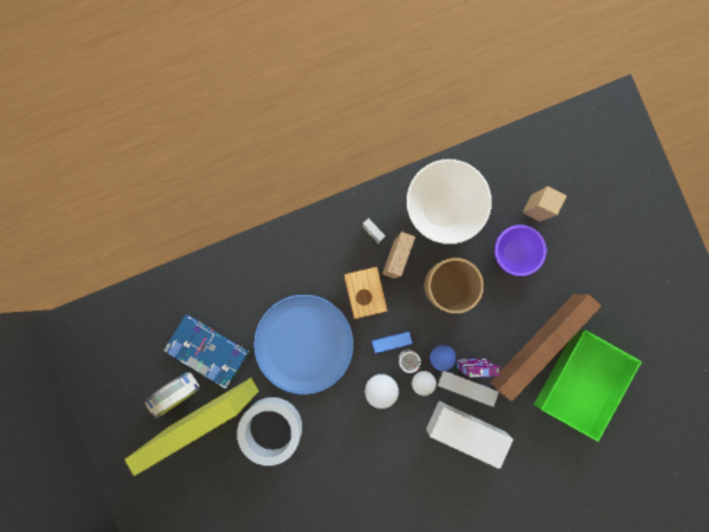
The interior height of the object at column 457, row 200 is 6.9 centimeters.
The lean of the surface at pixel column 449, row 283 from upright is 90°.
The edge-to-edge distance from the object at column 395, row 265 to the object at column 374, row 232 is 1.8 centimeters.
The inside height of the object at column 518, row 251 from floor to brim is 3.6 centimeters.
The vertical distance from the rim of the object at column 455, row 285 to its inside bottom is 9.2 centimeters.
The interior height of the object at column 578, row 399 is 4.1 centimeters.
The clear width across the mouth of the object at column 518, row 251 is 7.6 centimeters.
